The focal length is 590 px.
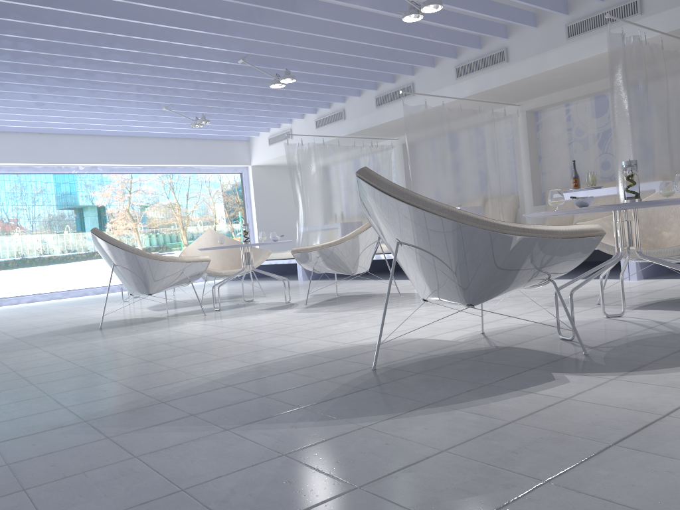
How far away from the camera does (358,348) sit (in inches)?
104

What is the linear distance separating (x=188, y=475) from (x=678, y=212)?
3.18 meters

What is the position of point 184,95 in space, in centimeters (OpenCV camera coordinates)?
(-193, -199, 733)

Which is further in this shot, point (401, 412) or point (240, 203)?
point (240, 203)

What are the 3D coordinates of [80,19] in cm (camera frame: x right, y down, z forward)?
(-218, -197, 493)

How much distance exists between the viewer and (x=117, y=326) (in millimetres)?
4451

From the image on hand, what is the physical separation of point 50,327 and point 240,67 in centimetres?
350

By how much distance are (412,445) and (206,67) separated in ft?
19.1

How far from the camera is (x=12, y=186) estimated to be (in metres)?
9.92

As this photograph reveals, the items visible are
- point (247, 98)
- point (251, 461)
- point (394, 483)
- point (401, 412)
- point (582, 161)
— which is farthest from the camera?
point (247, 98)

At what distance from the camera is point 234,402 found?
1.91 m

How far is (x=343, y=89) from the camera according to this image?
314 inches

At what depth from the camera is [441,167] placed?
21.2ft

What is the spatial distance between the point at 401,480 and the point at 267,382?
1046 millimetres

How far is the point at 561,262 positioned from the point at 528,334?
635 millimetres

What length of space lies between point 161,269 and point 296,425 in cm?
305

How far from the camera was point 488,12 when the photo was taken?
5.47 metres

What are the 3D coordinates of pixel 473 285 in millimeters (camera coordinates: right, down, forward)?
(471, 109, 2084)

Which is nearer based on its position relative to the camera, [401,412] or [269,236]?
[401,412]

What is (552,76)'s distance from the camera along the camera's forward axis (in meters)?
6.13

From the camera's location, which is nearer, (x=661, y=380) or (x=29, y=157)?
(x=661, y=380)

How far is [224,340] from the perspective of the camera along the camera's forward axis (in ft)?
10.7

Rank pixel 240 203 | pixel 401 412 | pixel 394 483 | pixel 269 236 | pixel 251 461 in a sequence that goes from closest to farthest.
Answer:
pixel 394 483 → pixel 251 461 → pixel 401 412 → pixel 269 236 → pixel 240 203
